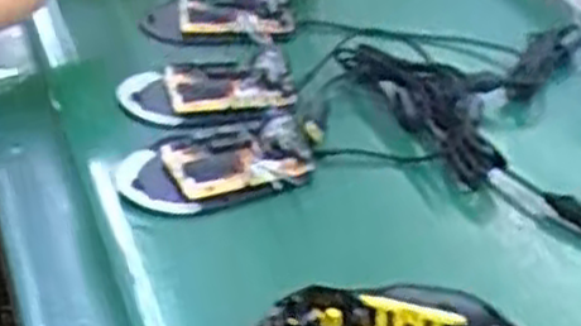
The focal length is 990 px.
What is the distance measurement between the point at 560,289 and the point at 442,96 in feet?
0.470

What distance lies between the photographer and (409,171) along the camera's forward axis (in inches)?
23.19

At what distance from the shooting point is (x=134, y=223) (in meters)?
0.531

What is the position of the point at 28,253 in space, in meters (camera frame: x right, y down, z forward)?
(-0.137, 0.047, 0.508)

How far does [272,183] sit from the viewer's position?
0.558 m

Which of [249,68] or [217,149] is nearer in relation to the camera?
[217,149]

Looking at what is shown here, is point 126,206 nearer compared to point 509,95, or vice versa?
point 126,206

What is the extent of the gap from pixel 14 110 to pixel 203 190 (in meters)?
0.162

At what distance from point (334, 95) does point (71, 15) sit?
0.255m

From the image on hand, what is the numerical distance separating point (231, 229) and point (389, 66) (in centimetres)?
18.8

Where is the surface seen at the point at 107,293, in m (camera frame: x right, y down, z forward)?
(-0.089, 0.064, 0.477)

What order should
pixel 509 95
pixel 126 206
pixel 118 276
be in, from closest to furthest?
pixel 118 276
pixel 126 206
pixel 509 95

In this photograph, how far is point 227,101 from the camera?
0.622 meters

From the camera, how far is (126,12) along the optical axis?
812mm

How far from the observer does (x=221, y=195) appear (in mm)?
547

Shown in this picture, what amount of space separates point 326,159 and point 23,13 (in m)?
0.236

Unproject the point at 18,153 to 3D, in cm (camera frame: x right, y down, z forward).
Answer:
(-16.1, -0.6, 57.6)

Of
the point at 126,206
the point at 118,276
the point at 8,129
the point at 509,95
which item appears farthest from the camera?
the point at 509,95

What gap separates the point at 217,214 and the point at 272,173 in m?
0.041

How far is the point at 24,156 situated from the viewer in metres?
0.578

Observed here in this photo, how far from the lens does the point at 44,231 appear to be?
20.34 inches

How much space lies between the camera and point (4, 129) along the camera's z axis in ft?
1.976

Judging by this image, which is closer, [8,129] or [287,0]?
[8,129]
